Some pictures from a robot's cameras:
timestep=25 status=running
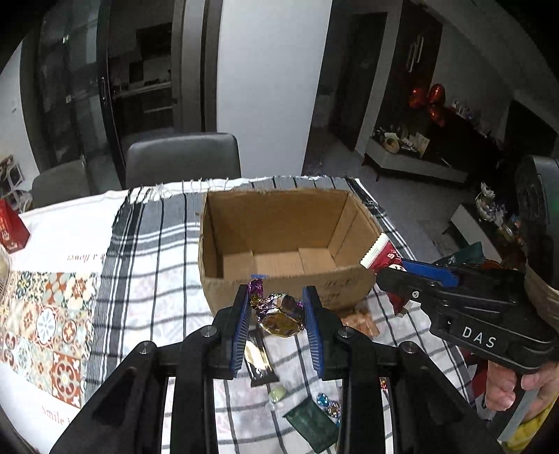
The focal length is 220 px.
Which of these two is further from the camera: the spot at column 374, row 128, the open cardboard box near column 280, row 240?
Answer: spot at column 374, row 128
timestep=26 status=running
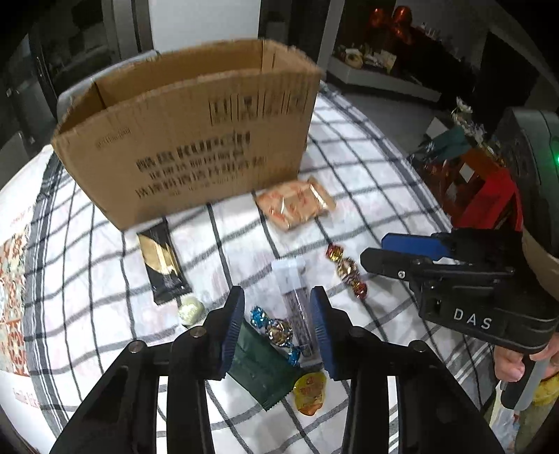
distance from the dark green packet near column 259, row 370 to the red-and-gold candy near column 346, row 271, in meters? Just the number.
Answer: 0.131
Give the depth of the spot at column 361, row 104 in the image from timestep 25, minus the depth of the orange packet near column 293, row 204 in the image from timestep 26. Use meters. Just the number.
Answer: 2.011
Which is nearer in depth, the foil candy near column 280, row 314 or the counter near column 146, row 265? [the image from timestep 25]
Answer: foil candy
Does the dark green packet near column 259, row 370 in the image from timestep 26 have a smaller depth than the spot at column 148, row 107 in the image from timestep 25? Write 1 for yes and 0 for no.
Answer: 1
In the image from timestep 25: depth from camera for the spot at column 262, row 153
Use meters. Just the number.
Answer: 1.351
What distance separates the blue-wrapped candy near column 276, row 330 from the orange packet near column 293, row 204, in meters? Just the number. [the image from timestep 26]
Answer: 0.124
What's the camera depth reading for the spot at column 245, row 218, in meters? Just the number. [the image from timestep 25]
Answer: 0.336
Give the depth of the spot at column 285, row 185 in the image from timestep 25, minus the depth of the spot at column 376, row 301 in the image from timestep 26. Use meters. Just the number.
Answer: 0.378
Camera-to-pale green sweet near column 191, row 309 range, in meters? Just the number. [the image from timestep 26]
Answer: 0.181
